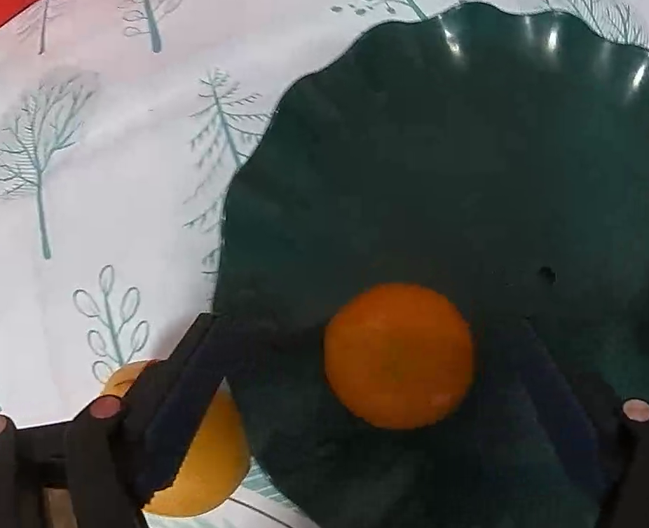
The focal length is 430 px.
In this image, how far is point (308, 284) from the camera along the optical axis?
0.499 ft

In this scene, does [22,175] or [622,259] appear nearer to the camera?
[622,259]

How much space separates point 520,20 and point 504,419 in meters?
0.17

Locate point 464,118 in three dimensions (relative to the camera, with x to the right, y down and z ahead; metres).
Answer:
(0.057, -0.059, 0.163)

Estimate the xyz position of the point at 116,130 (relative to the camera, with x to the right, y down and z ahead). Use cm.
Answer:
(-10.8, -6.4, 19.6)

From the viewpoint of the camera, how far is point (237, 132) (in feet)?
0.61

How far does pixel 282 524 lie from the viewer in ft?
0.48

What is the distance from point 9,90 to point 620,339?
371 millimetres

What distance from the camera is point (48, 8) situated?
0.781 feet

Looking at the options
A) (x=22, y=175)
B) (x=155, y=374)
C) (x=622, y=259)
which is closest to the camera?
(x=155, y=374)

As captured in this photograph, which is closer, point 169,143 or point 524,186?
point 524,186

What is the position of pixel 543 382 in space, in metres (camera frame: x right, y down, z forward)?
(0.050, 0.029, 0.088)

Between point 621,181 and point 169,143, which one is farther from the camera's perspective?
point 169,143

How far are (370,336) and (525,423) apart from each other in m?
0.07

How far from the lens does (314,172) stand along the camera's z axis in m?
0.16

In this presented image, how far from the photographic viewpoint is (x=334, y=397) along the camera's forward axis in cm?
14.2

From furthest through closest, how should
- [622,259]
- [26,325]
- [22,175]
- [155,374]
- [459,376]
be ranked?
1. [22,175]
2. [26,325]
3. [622,259]
4. [459,376]
5. [155,374]

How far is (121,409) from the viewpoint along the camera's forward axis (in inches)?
3.09

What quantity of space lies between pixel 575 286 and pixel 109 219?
202 millimetres

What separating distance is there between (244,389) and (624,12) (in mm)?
284

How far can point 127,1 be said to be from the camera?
0.734 feet

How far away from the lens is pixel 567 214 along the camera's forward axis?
152 mm

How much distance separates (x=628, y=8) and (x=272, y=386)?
286 millimetres
